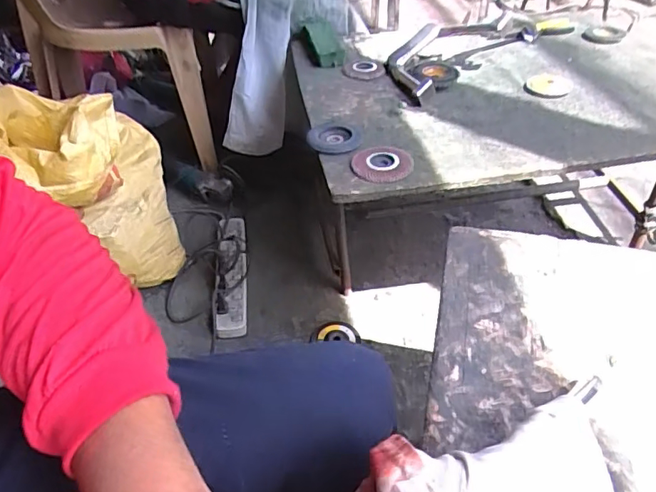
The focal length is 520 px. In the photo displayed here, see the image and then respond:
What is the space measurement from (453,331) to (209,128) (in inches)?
39.27

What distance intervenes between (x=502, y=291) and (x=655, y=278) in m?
0.171

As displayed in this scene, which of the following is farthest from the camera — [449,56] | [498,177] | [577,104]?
[449,56]

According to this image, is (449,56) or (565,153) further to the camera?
(449,56)

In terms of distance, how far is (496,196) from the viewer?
49.25 inches

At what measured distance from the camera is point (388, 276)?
118.4 cm

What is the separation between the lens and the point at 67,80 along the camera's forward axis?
4.668ft

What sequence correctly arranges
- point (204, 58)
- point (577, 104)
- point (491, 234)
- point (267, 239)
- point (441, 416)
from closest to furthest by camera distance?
point (441, 416) < point (491, 234) < point (577, 104) < point (267, 239) < point (204, 58)

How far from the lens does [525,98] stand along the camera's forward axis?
3.124 ft

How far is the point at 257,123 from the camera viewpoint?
1283mm

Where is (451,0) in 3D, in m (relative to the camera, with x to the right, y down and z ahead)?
(0.545, -1.079, 2.285)

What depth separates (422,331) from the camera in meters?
1.071

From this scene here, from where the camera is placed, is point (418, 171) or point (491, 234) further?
point (418, 171)

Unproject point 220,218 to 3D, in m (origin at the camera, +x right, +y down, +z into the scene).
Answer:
(-0.270, -0.069, 1.326)

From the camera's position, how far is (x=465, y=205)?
4.213 ft

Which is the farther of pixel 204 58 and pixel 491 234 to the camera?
pixel 204 58

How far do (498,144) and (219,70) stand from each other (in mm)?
1168

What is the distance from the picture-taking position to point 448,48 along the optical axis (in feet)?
3.737

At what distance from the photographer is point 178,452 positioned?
25.0 centimetres

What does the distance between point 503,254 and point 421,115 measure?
38.4cm

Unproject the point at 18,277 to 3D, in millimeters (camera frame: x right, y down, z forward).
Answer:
(-171, 17, 293)

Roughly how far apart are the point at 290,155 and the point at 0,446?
1242 millimetres

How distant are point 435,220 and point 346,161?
1.753ft
